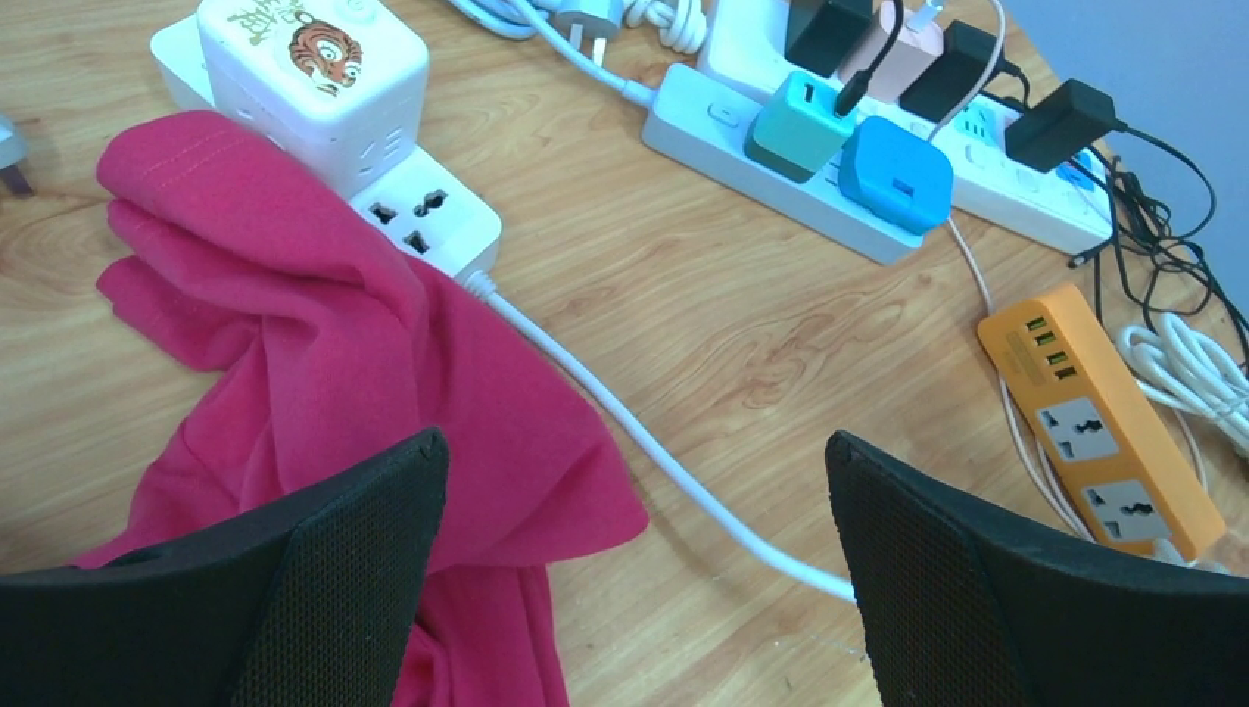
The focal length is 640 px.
Input: Which one is closer up, the pink cloth or the orange power strip?
Output: the pink cloth
Input: Roughly how long would you say the orange power strip is (cm)?
Output: 14.2 cm
Input: need distance the orange power strip located at (1137,497) to the pink cloth located at (267,287)
Give it in cm.
Output: 41.9 cm
